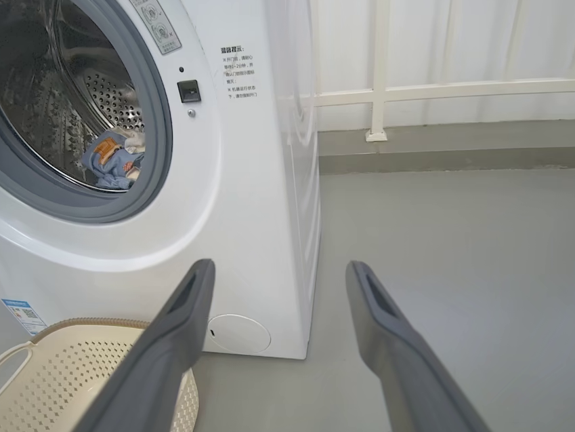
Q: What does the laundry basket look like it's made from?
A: Cream-coloured plastic
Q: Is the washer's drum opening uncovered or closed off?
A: Uncovered, open
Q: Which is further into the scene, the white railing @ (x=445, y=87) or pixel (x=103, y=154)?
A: the white railing @ (x=445, y=87)
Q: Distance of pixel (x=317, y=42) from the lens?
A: 100.7 cm
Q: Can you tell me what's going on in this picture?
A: Two grey gripper fingers point toward a white front-loading washing machine with some fabric in its drum, next to a cream perforated basket on a grey floor with a white railing behind.
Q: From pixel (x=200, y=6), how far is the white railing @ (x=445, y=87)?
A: 96.7 cm
